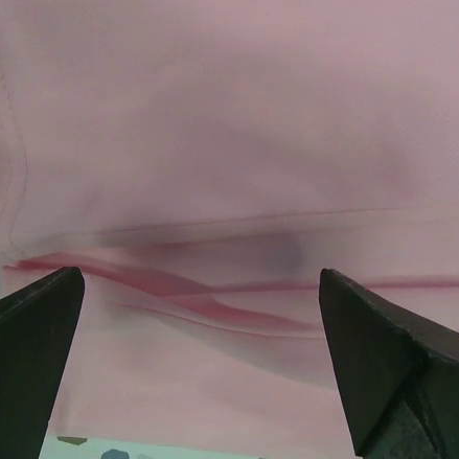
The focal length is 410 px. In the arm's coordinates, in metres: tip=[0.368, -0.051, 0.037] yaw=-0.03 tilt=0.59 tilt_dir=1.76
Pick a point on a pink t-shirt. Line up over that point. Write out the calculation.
Pink t-shirt: pixel (205, 132)
Where the gripper would land: (211, 252)
Offset right in the image: about -0.002 m
Offset up in the image: about 0.050 m
Image right, in the arm's axes = (cos(yaw), sin(yaw)) = (cos(-0.03), sin(-0.03)) = (1.000, -0.030)
Image up, in the arm's axes = (-sin(yaw), cos(yaw)) = (0.030, 1.000)
Move = offset right * image right + offset up * image up = -0.002 * (1.000, -0.030) + 0.050 * (0.030, 1.000) = (-0.001, 0.050) m
New position = tip + move = (0.368, -0.051) + (-0.001, 0.050) = (0.367, -0.001) m
Distance to move = sqrt((-0.001)^2 + 0.050^2) = 0.050 m
Lined up already (within 0.02 m)? 0.050 >= 0.02, so no
